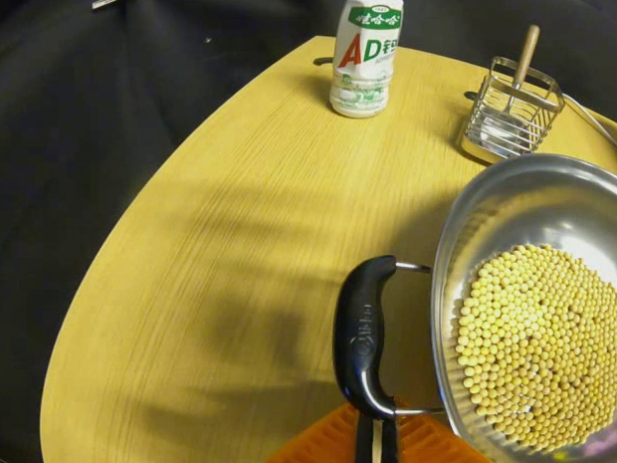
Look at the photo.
How distant is the spot at 478,34 from the pot @ 577,330?
24.5 in.

Based on this photo, what's the distance between the spot at 242,241 and the spot at 424,395?
6.8 in.

Judge whether the pot @ 577,330 lies more than 3 in away from the camera. (Y/N)
Y.

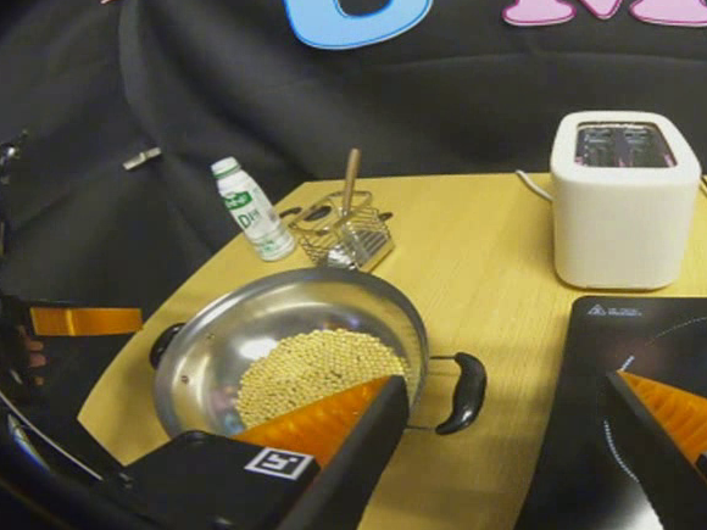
How distant is the pot @ 255,347 from the wooden table @ 499,244?
13.5 in.

Based on this photo, what's the distance between the spot at 630,154 and the spot at 234,301?
17.9 in.

Judge whether the wooden table @ 499,244 lies more than 44 in away from the camera. (Y/N)
N.

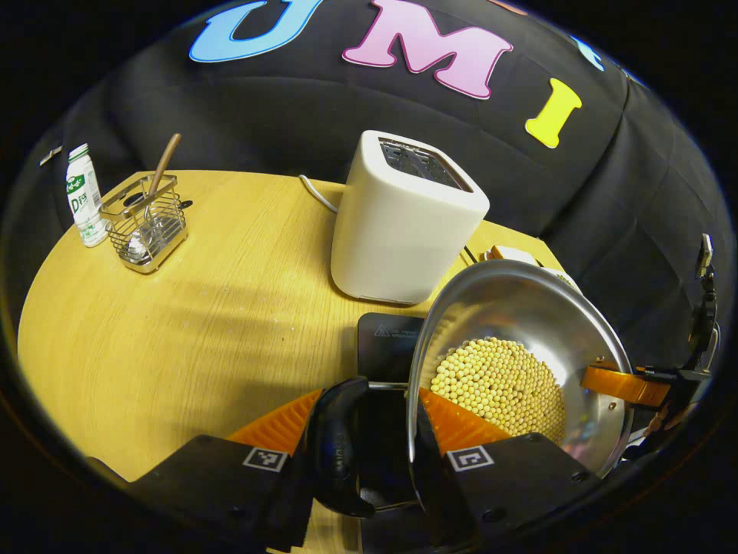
How distant is the spot at 514,338 from the steel pot @ 514,308?
1.6 in.

Based on this photo, what's the distance between the black induction cooktop @ 387,338 and the white toaster @ 407,220?
4.5 in.

Judge whether the black induction cooktop @ 387,338 lies more than 19 in away from the camera. (Y/N)
N.

